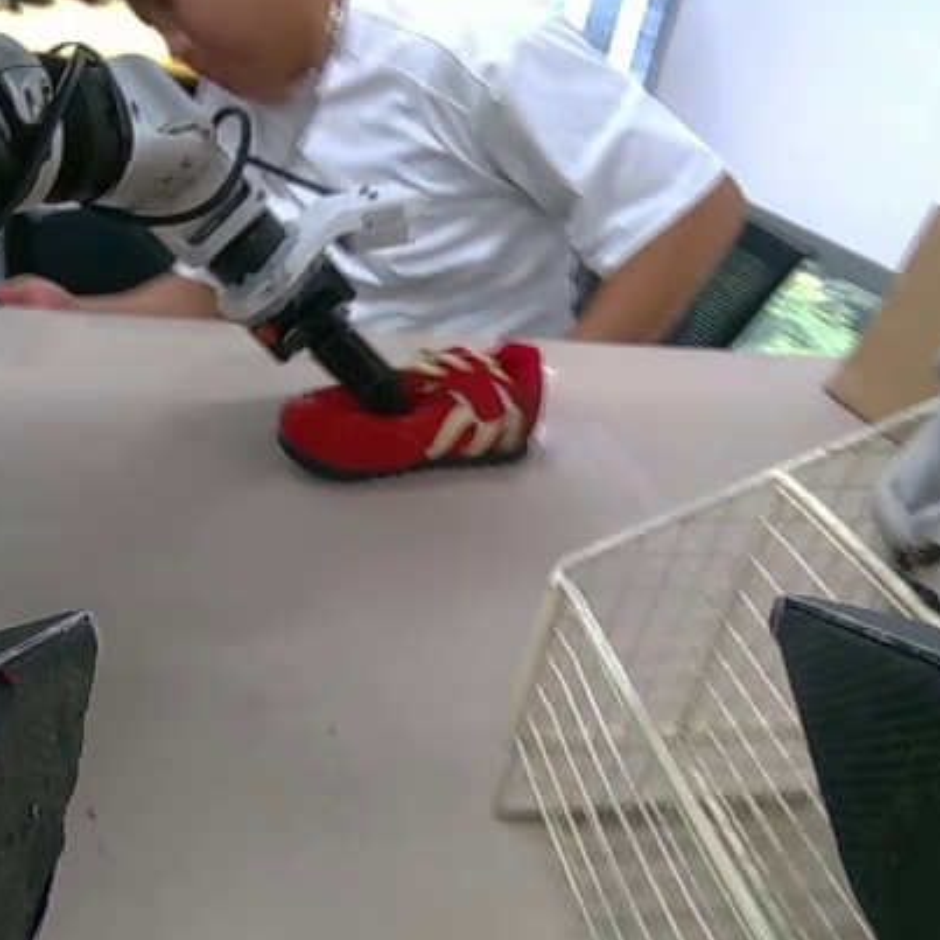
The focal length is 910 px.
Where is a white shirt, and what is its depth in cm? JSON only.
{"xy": [460, 96], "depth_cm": 80.1}
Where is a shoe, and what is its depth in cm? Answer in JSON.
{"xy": [476, 404], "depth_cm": 50.2}
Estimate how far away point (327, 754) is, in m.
0.33
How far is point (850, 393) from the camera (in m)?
0.73
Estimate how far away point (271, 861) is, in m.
0.29
